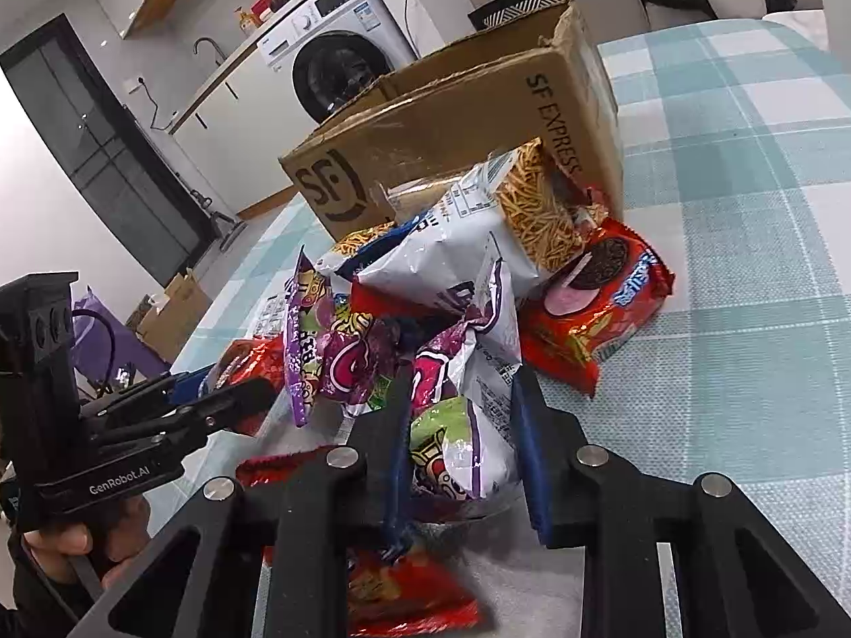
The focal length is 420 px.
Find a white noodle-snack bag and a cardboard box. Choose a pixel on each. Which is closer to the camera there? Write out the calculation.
White noodle-snack bag: pixel (513, 197), depth ≈ 13.2 cm
Cardboard box: pixel (166, 327), depth ≈ 122.3 cm
Compare the depths: 13.2 < 122.3
Closer: white noodle-snack bag
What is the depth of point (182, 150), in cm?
216.0
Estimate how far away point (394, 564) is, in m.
0.110
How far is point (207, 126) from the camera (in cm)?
197.7
